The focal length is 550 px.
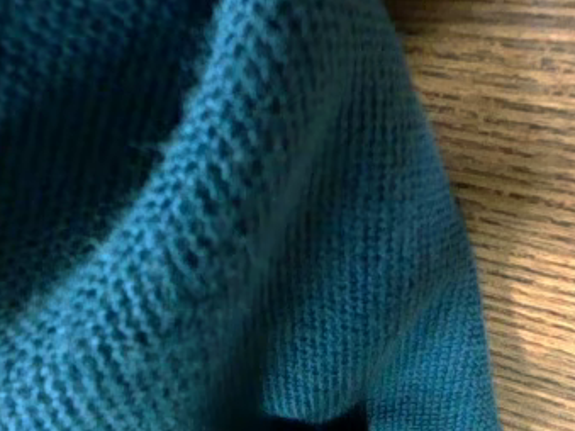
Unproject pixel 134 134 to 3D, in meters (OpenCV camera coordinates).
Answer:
(-0.018, -0.010, 0.070)

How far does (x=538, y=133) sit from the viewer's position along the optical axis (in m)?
0.060

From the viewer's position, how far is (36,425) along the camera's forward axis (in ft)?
0.235

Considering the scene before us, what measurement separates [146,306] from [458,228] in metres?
0.042

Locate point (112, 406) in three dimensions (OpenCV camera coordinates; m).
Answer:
(-0.022, 0.024, 0.071)

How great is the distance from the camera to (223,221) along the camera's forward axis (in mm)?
66

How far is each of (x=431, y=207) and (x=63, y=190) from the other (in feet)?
0.153

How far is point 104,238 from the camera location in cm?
7.2

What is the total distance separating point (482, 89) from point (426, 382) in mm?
47

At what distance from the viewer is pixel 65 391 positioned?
7.0cm

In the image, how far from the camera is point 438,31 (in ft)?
0.198

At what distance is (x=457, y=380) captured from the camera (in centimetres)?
8.4

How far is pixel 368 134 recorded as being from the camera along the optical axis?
0.228ft

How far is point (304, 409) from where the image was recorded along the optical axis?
8.1cm

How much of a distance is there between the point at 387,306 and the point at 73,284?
42 mm

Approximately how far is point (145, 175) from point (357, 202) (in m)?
0.027

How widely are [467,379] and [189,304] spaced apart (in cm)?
4.6

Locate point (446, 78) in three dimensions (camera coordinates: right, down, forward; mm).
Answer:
(18, -16, 62)
